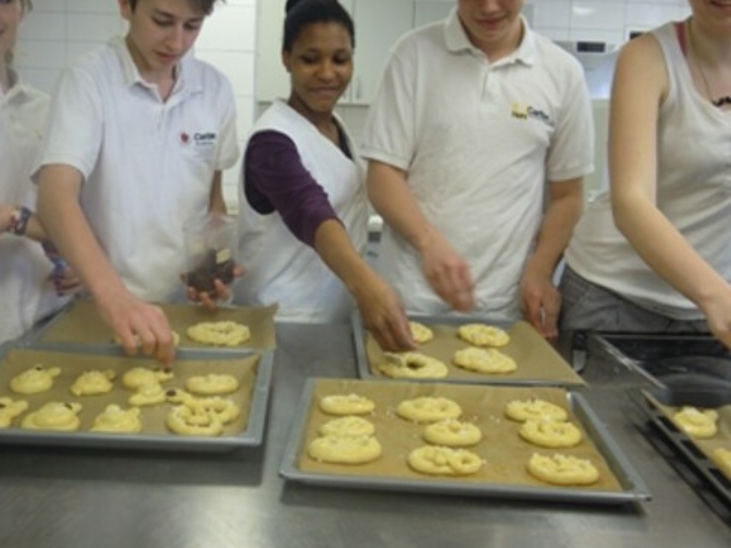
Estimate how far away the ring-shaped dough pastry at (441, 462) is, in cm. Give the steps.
Edges: (407, 458), (483, 465)
Real size ≈ 9.3 cm
Size in pixels = √((483 - 407)² + (465 - 458)²) = 76 px
Focal length ≈ 740 px
Depth = focal length × real size / size in pixels = 740 × 9.3 / 76 = 90.6 cm
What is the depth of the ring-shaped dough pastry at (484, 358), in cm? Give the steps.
Edges: (453, 357), (516, 364)
Real size ≈ 11.0 cm
Size in pixels = √((516 - 453)² + (364 - 357)²) = 63 px
Depth = focal length × real size / size in pixels = 740 × 11.0 / 63 = 129.2 cm
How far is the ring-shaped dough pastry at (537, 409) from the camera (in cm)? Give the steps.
Edges: (505, 414), (567, 412)
Real size ≈ 8.7 cm
Size in pixels = √((567 - 505)² + (414 - 412)²) = 62 px
Depth = focal length × real size / size in pixels = 740 × 8.7 / 62 = 103.8 cm
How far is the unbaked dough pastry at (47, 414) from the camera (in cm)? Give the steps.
Edges: (22, 419), (80, 422)
Real size ≈ 7.7 cm
Size in pixels = √((80 - 22)² + (422 - 419)²) = 58 px
Depth = focal length × real size / size in pixels = 740 × 7.7 / 58 = 98.2 cm
